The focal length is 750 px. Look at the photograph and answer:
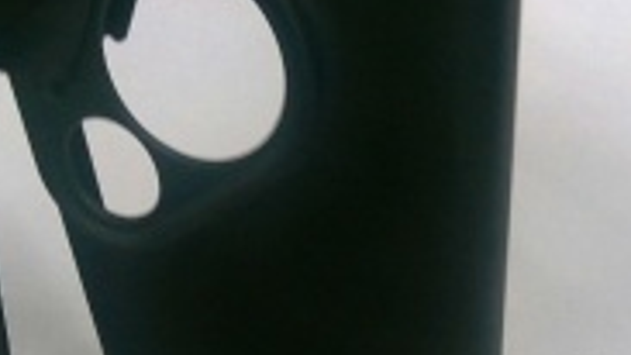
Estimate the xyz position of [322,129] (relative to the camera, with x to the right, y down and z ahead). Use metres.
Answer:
(0.001, -0.007, 0.106)

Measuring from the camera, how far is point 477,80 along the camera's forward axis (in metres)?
0.094

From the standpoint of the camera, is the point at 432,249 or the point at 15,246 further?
the point at 15,246

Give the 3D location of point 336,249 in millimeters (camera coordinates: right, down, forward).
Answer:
(3, 11, 116)

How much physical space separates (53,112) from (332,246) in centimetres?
4.8

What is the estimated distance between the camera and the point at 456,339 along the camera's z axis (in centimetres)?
11.8

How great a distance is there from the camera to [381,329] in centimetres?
12.1

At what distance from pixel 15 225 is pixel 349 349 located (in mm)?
255

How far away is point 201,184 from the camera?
0.118 metres

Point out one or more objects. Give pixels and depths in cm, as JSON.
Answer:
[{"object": "case", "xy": [346, 342], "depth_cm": 12.5}]

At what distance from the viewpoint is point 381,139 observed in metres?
0.104

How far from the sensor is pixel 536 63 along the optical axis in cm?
32.3

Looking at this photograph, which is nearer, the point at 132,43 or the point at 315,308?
the point at 315,308

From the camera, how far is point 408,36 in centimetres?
9.3

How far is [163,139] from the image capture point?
0.354 meters

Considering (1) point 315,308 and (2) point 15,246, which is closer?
(1) point 315,308

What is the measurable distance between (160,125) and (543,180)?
18.2cm

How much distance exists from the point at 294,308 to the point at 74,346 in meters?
0.181
